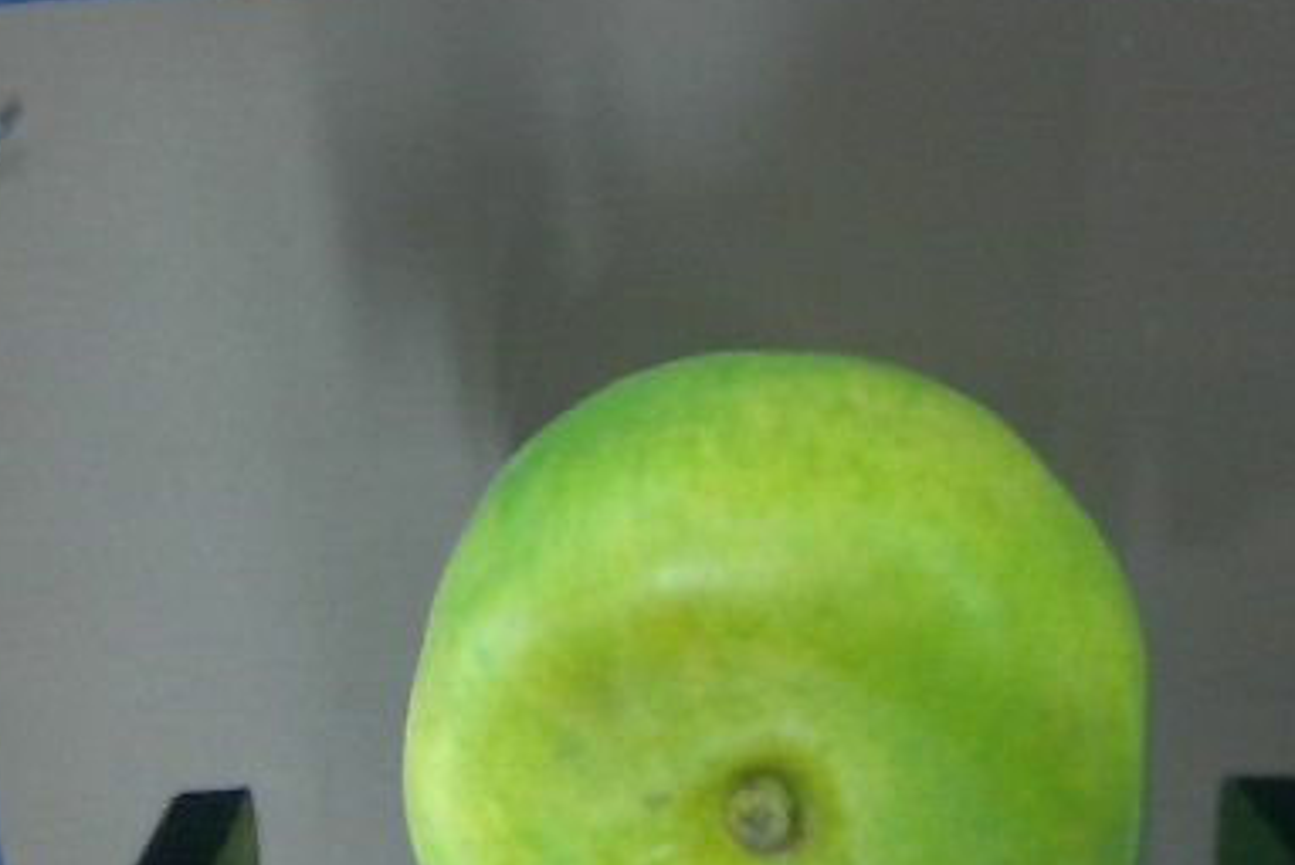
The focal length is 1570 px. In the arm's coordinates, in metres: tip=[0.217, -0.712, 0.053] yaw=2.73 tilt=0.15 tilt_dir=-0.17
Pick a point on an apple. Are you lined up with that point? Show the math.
Apple: pixel (774, 764)
Spot straight below the gripper: (727, 818)
Offset right in the picture ≈ 0.005 m
Offset up in the picture ≈ 0.009 m
Picture right, in the arm's axes = (cos(yaw), sin(yaw)) = (cos(2.73), sin(2.73)) = (-0.916, 0.400)
Picture up, in the arm's axes = (-sin(yaw), cos(yaw)) = (-0.400, -0.916)
Move = offset right × picture right + offset up × picture up = 0.005 × (-0.916, 0.400) + 0.009 × (-0.400, -0.916) = (-0.008, -0.006) m
Goal = tip + move = (0.217, -0.712) + (-0.008, -0.006) = (0.209, -0.718) m
Length of the move = √((-0.008)² + (-0.006)²) = 0.010 m
Lined up (within 0.02 m)? 0.010 < 0.02, so yes
